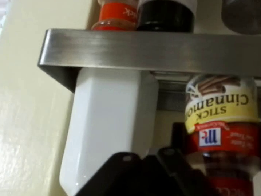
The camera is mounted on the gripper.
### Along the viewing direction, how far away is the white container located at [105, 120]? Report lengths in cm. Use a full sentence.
The white container located at [105, 120] has a depth from the camera of 17.1 cm.

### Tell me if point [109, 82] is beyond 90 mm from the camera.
Yes

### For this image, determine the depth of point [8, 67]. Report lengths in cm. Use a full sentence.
From the lens, point [8, 67] is about 25.3 cm away.

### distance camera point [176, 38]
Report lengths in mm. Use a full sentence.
Seen from the camera, point [176, 38] lies at a depth of 155 mm.

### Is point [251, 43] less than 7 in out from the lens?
Yes

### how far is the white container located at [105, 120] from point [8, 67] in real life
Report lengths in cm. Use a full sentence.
The direct distance between point [8, 67] and the white container located at [105, 120] works out to 12.9 cm.

